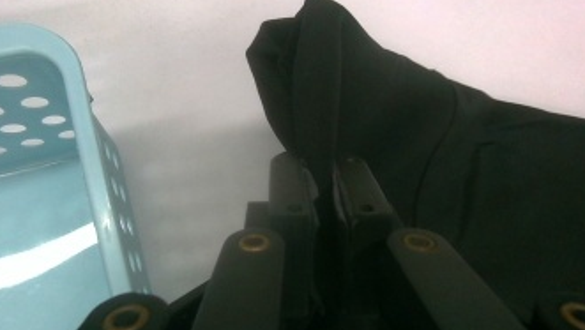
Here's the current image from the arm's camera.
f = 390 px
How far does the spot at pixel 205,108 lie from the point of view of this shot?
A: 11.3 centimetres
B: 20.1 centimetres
B
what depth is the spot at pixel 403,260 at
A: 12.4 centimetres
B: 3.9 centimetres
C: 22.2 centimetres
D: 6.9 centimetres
D
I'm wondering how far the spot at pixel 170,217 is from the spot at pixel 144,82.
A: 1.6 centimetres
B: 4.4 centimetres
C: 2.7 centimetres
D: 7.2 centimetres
D
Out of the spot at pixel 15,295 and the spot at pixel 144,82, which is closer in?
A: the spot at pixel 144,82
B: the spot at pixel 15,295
B
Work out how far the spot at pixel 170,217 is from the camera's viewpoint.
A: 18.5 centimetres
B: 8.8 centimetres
A
